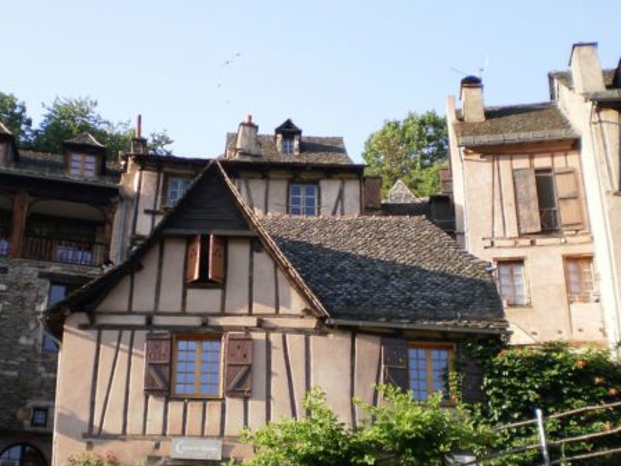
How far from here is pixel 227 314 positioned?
1472 centimetres

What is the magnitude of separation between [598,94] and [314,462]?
14.1 meters

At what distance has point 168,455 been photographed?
44.8 ft

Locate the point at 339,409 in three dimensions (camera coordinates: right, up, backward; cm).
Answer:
(48, -295, -1411)

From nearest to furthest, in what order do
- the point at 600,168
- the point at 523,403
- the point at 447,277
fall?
1. the point at 523,403
2. the point at 447,277
3. the point at 600,168

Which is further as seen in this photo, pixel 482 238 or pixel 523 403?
pixel 482 238

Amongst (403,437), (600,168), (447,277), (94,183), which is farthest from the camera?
(94,183)

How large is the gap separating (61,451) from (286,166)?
12972 millimetres

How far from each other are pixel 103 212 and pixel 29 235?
7.71 feet

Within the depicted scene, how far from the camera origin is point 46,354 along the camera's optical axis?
22225mm

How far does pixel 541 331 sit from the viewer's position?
20.9 metres

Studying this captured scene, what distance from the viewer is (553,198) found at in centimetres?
2230

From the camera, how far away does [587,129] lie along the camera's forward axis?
21763 millimetres

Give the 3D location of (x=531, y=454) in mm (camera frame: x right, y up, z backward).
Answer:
(3182, -3190, -12371)

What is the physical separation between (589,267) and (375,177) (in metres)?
7.20

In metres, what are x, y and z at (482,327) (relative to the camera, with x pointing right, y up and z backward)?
(2.92, -1.61, -14.64)

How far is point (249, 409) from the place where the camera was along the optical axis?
1404 centimetres

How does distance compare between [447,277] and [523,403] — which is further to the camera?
[447,277]

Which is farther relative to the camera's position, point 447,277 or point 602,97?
point 602,97

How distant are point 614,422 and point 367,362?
3950mm

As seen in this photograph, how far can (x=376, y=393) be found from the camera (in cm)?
1433

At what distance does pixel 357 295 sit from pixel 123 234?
11.2m

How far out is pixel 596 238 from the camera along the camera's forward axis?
2117 cm
